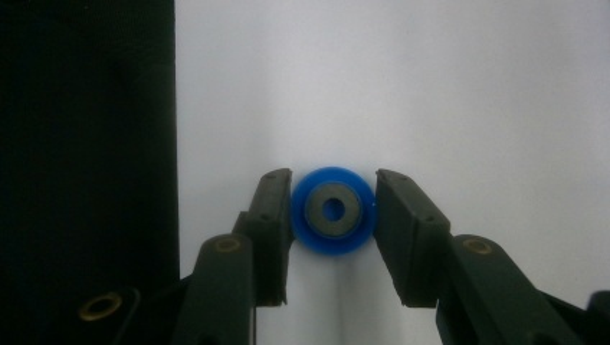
<question>What's the depth to the spot at pixel (97, 233)?</question>
<answer>11.7 centimeters</answer>
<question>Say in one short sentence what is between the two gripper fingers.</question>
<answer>It is a round blue object with a grey ring in its center.</answer>
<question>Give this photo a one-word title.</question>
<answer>Grasp</answer>
<question>How far back from the lens is the small blue disc near (331, 212)?</question>
<answer>10.3 centimeters</answer>
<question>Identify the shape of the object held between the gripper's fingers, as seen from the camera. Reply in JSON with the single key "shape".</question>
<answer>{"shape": "circle"}</answer>
